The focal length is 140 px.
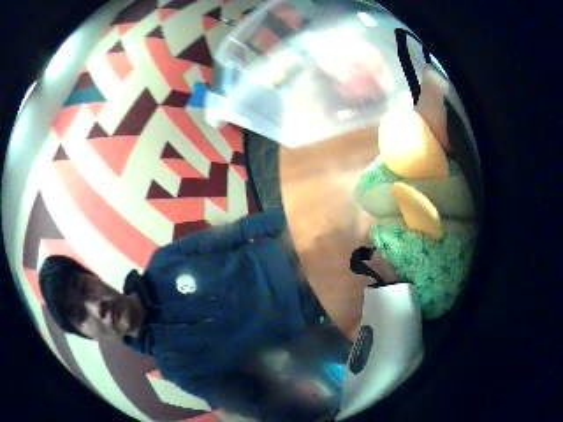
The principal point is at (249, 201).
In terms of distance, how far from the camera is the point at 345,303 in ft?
0.554

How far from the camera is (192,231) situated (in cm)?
120.6

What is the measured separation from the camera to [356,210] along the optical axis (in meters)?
0.182
